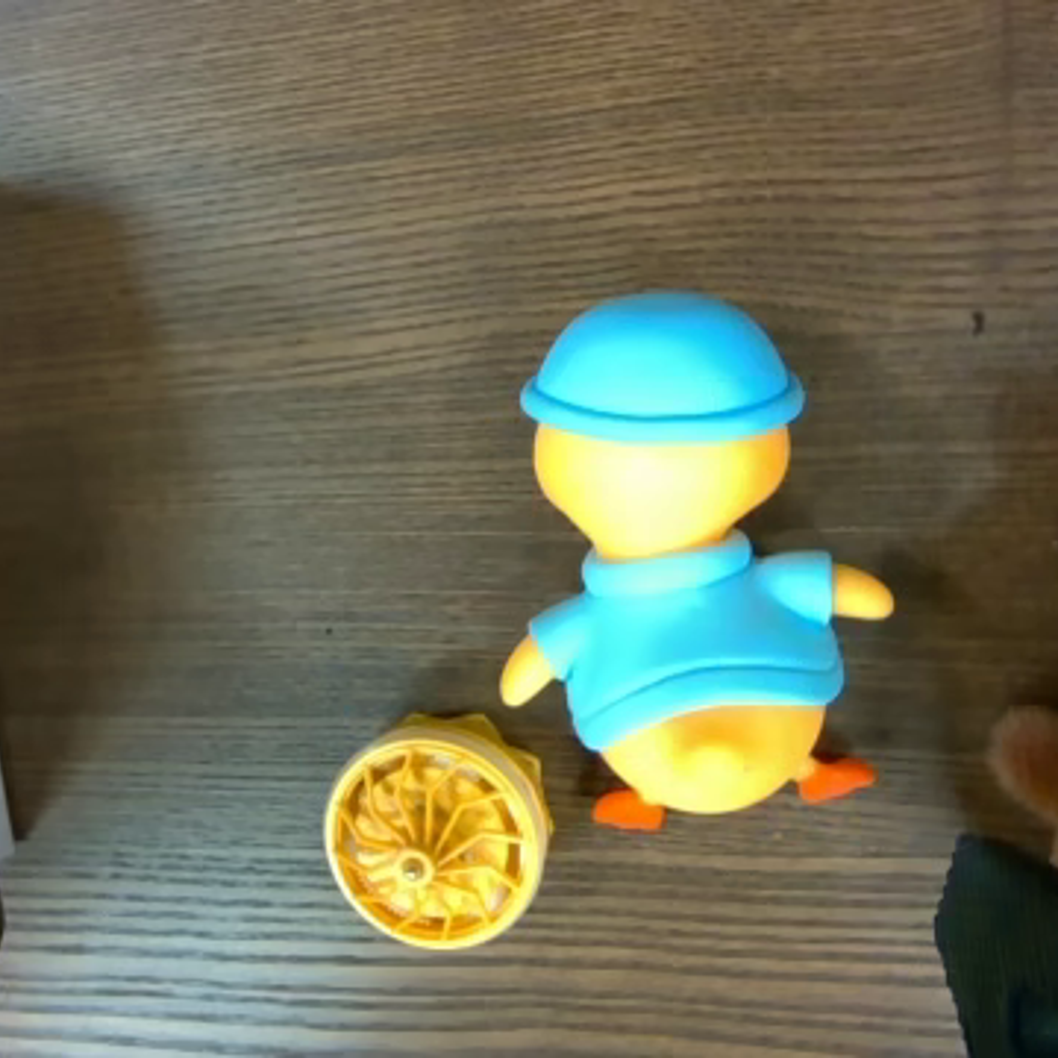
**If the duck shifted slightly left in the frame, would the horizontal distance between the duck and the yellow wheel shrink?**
yes

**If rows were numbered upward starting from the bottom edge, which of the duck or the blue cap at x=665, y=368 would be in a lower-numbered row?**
the duck

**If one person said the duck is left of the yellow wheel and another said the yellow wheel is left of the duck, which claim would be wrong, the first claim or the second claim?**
the first claim

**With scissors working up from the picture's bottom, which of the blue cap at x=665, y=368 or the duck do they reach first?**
the duck

